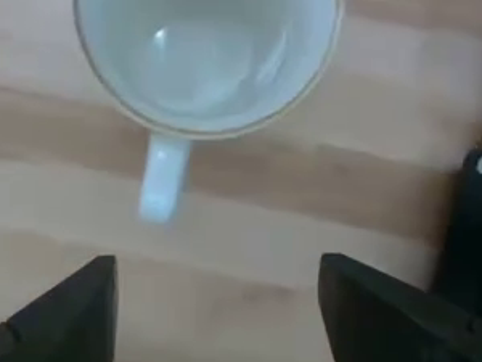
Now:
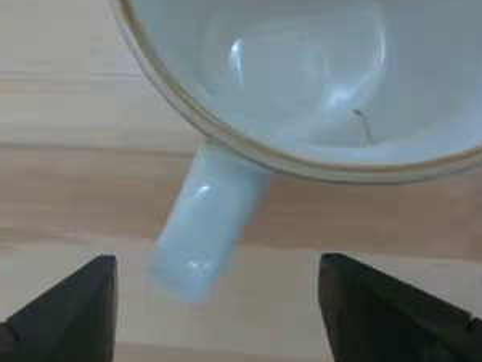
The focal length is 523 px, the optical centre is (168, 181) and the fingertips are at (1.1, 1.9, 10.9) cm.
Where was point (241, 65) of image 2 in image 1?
[164, 46]
